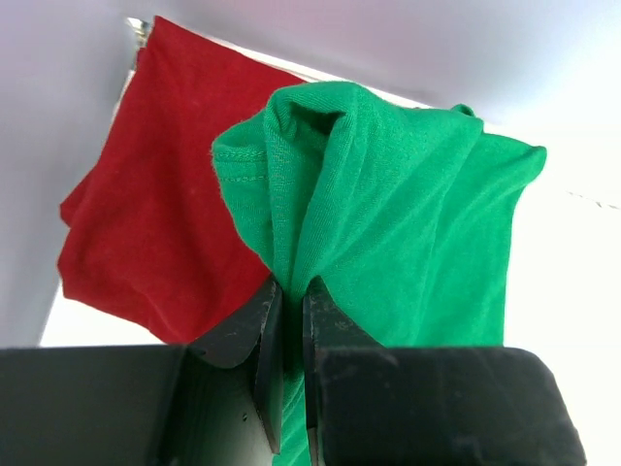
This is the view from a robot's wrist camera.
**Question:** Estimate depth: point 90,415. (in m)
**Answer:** Depth: 0.031m.

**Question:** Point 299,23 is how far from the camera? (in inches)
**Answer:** 9.8in or so.

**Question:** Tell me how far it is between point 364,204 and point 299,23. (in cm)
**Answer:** About 17.4cm apart.

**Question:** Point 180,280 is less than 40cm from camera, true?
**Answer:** Yes

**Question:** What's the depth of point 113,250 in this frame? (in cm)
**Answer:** It's roughly 25.8cm from the lens.

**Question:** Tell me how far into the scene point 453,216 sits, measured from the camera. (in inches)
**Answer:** Looks like 8.6in.

